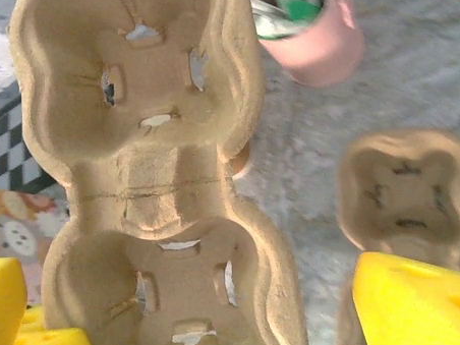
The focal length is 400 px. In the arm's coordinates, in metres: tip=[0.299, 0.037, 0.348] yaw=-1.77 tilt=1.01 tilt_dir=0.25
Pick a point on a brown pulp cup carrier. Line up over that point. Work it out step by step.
Brown pulp cup carrier: at (144, 83)
Spot straight below the gripper: (296, 282)
Error right in the image ~ -0.061 m
Error up in the image ~ 0.097 m
Image right, in the arm's axes = (cos(yaw), sin(yaw)) = (cos(-1.77), sin(-1.77)) = (-0.198, -0.980)
Image up, in the arm's axes = (-sin(yaw), cos(yaw)) = (0.980, -0.198)
Move = error right * image right + error up * image up = -0.061 * (-0.198, -0.980) + 0.097 * (0.980, -0.198) = (0.107, 0.041) m
Goal = tip + move = (0.299, 0.037) + (0.107, 0.041) = (0.406, 0.078) m
Length of the move = sqrt(0.107**2 + 0.041**2) = 0.115 m
Lined up before the move (within 0.02 m)? 0.115 >= 0.02, so no
